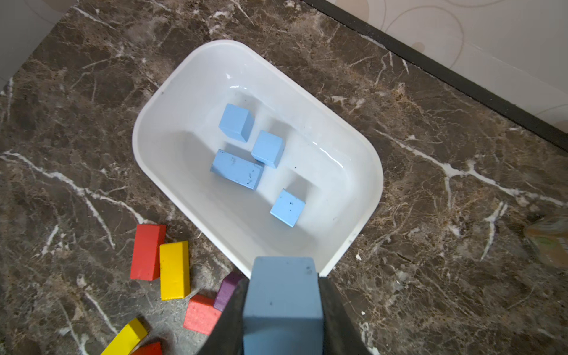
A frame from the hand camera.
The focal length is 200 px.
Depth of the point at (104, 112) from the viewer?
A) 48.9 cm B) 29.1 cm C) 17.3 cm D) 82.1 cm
B) 29.1 cm

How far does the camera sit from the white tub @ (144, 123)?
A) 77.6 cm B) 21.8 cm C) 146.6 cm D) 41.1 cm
B) 21.8 cm

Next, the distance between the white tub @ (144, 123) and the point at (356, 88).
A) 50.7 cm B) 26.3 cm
B) 26.3 cm

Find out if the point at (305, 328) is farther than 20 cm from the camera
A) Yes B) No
B) No

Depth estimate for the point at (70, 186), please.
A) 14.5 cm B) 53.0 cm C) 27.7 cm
C) 27.7 cm

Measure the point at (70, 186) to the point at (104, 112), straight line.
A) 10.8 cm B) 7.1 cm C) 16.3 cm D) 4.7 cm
A) 10.8 cm

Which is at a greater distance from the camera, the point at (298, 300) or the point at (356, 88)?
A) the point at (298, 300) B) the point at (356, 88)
B) the point at (356, 88)

